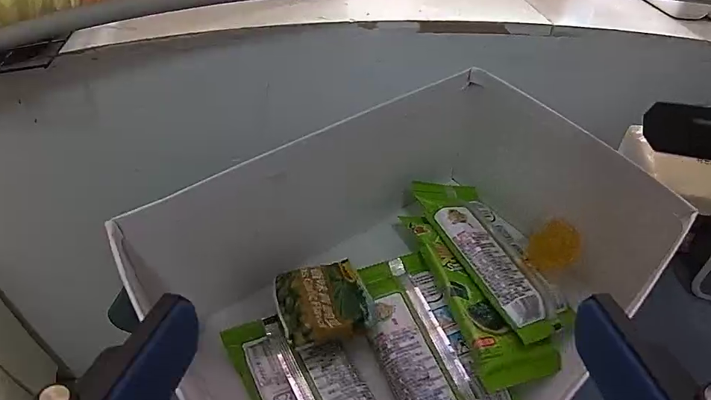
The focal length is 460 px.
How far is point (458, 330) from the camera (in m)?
0.285
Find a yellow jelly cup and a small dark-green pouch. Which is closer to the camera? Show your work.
Yellow jelly cup: at (555, 242), depth ≈ 33.7 cm
Small dark-green pouch: at (324, 302), depth ≈ 28.2 cm
Comparison: 28.2 < 33.7
Answer: small dark-green pouch
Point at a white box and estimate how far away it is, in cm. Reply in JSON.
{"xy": [219, 205], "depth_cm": 25.2}
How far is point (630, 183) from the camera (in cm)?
28.3
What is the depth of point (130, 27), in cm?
36.1
